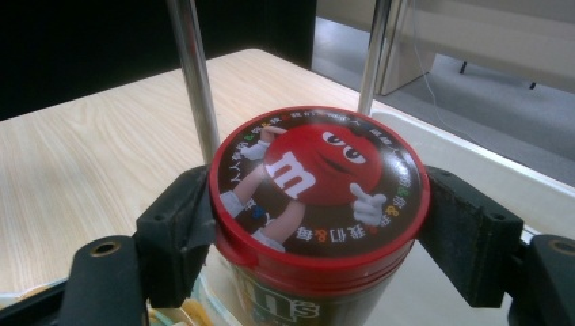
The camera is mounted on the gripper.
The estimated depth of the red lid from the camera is 3.2 inches.
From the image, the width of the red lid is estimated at 2.3 inches.
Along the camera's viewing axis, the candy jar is 3.0 inches out.
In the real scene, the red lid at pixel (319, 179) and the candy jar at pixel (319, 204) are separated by 0.3 inches, point to point.
